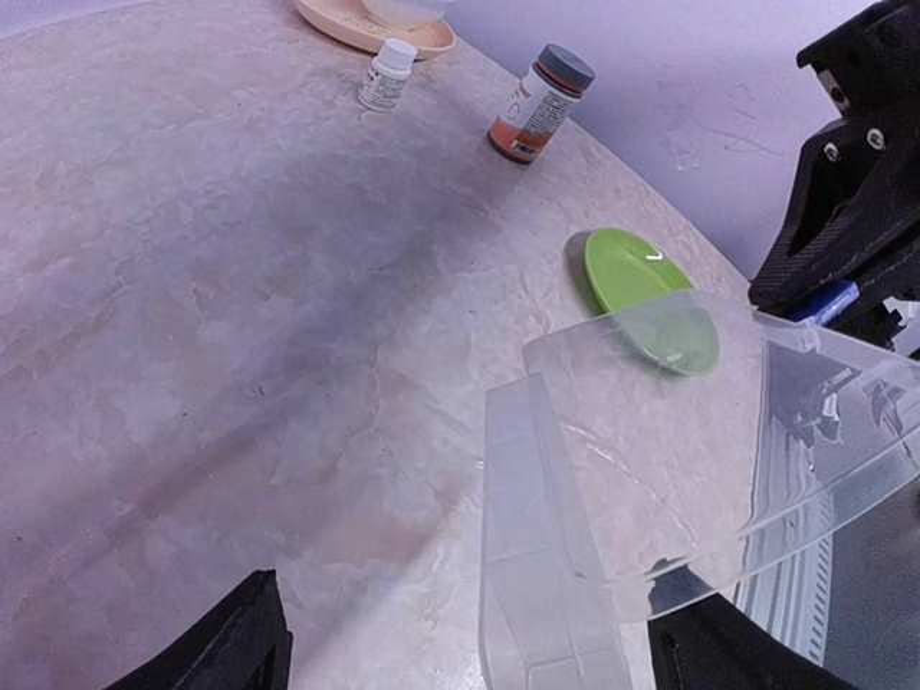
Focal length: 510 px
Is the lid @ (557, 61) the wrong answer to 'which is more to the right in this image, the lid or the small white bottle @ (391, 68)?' no
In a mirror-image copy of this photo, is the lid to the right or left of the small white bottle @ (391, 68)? left
